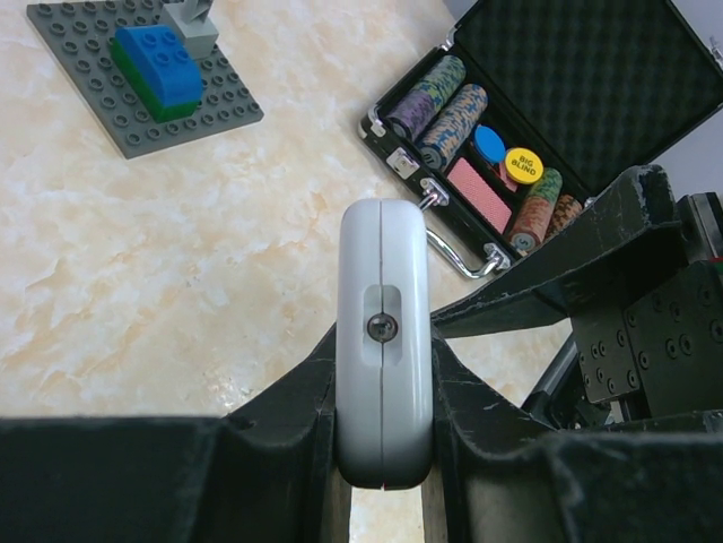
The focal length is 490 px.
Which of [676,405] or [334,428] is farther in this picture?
[676,405]

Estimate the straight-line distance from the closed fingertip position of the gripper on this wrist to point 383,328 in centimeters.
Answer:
6.5

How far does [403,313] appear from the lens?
0.280 ft

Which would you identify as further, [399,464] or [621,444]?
[399,464]

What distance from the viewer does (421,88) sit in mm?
525

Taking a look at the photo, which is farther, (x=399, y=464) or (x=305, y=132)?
(x=305, y=132)

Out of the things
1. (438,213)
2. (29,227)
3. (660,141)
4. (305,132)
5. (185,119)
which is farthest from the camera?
(660,141)

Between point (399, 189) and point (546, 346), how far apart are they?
0.24 m

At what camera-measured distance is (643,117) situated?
1.966 feet

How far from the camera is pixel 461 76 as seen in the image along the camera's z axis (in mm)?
584

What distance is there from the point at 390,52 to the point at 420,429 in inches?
23.38

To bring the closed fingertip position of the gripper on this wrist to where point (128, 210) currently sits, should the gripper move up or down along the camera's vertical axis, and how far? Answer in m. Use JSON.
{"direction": "up", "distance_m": 0.062}

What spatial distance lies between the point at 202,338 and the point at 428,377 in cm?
28.6

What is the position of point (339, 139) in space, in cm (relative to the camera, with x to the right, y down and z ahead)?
(-2.2, -13.2, 49.1)

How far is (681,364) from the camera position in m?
0.14

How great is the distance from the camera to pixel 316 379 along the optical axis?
0.331 feet

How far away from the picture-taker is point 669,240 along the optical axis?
14.4 cm

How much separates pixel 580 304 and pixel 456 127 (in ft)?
1.24

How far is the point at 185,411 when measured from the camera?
319 mm

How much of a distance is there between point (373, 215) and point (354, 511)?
320 mm

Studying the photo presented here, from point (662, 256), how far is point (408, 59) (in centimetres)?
53.4

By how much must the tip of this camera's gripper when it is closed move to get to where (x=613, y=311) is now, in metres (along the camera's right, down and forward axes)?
(0.087, -0.004, 0.028)

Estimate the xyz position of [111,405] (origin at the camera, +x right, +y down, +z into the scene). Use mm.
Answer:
(-149, 80, 297)

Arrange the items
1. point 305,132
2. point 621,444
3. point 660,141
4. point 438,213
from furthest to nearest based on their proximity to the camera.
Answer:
point 660,141
point 438,213
point 305,132
point 621,444

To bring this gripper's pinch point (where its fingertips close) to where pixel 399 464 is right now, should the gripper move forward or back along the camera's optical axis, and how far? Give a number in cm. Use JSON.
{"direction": "back", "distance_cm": 6.8}

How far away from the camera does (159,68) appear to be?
34.9 centimetres

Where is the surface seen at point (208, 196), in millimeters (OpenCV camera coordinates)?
(-119, -59, 386)
